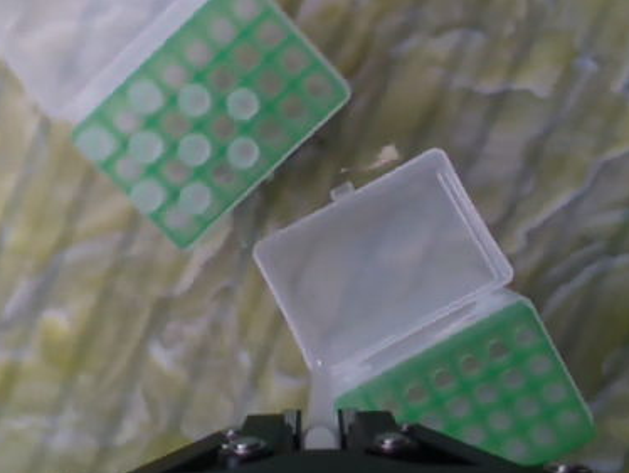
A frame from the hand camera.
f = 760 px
Could you tell me the width of the grid near <236, 91>? Roughly is fine.
Answer:
Close to 0.08 meters.
